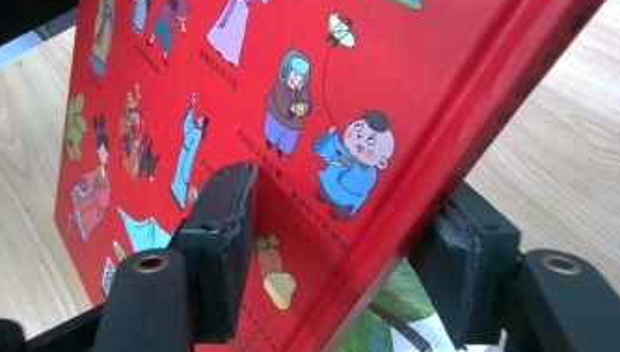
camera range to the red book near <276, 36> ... 85 millimetres
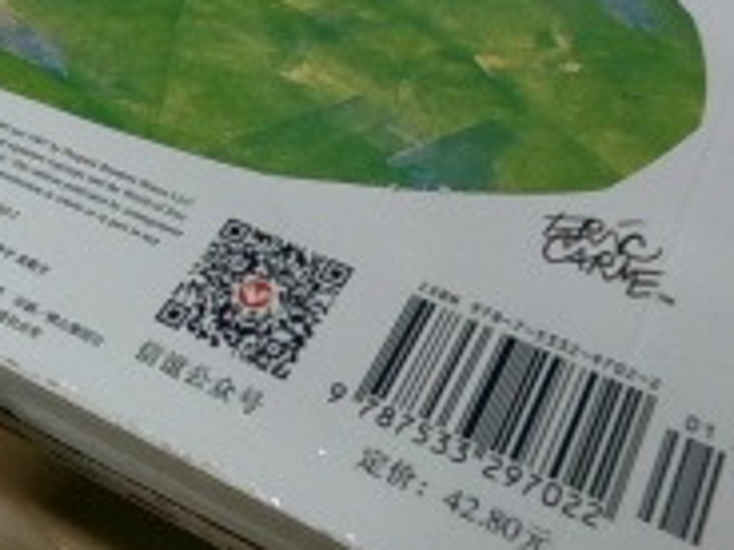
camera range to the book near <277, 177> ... 86 millimetres
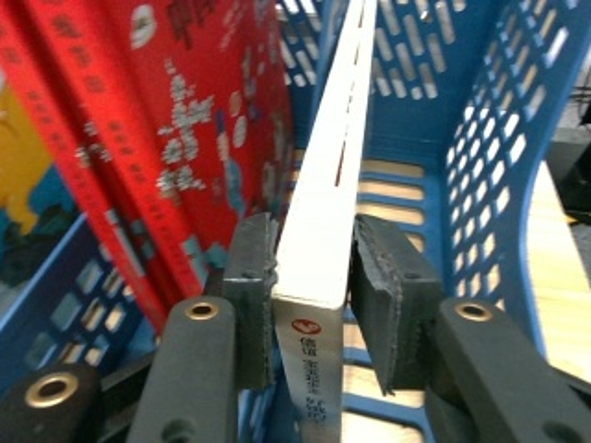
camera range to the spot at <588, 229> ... 1081 millimetres
